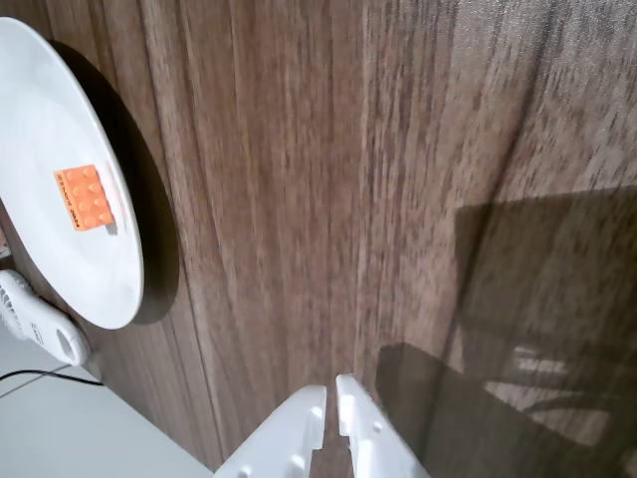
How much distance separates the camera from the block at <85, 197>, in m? Somewhere near 0.20 m.
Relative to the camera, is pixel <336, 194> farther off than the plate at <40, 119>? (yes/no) No.
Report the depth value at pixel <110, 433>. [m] Pixel <110, 433> sits about 0.37 m away.
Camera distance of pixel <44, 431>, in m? Pixel <44, 431> sits about 0.38 m away.
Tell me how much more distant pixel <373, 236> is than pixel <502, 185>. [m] I'd say 0.03 m.
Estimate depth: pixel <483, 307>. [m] Looks like 0.11 m.
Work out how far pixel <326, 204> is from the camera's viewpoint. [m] Around 0.13 m.
